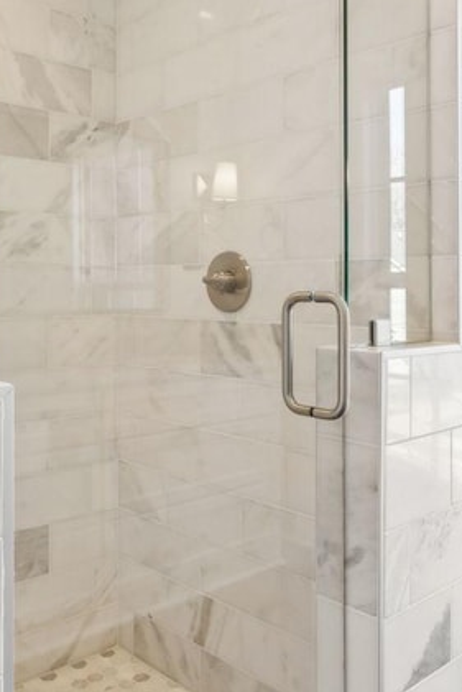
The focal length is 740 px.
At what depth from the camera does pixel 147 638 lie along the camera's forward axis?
1.48m

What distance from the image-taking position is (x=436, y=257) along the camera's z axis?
1508 millimetres

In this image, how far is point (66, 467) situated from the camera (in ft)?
4.77

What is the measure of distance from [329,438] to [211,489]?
26cm

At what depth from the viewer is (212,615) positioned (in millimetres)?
1466

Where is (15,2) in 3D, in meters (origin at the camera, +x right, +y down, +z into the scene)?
(-0.35, -0.56, 1.17)

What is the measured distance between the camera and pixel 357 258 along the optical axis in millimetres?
1376

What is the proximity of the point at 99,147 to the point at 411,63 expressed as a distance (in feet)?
2.13

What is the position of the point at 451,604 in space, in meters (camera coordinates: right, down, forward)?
(0.42, 0.49, 1.48)

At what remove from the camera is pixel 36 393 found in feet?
4.48

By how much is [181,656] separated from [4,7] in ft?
3.95

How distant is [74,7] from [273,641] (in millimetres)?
1237

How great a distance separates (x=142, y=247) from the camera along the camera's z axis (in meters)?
1.42

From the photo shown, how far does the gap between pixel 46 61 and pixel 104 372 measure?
1.94ft

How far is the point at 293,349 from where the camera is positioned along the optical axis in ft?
4.47

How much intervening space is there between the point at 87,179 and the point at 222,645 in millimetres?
923

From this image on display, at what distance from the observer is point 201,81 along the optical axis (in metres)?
1.36

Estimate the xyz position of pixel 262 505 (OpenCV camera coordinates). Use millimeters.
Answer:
(57, 297, 1431)
